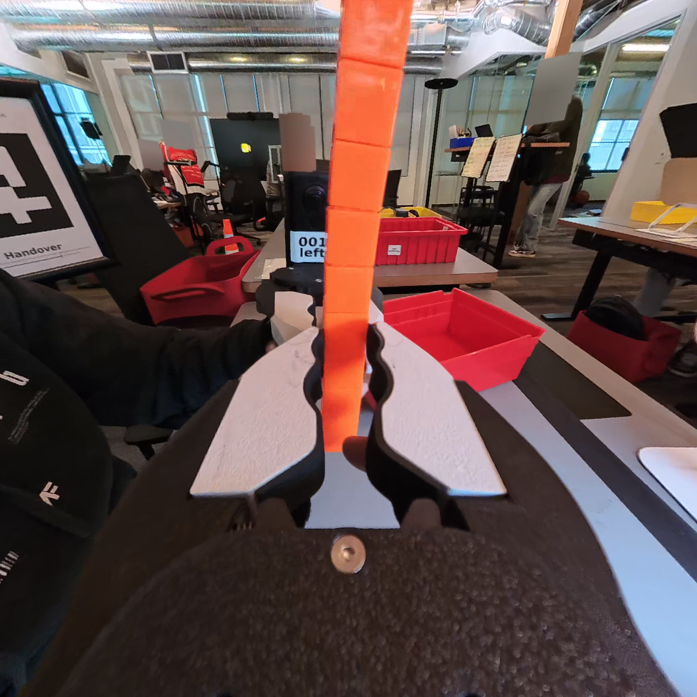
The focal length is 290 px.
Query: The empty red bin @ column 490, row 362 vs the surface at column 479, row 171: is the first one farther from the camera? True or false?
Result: False.
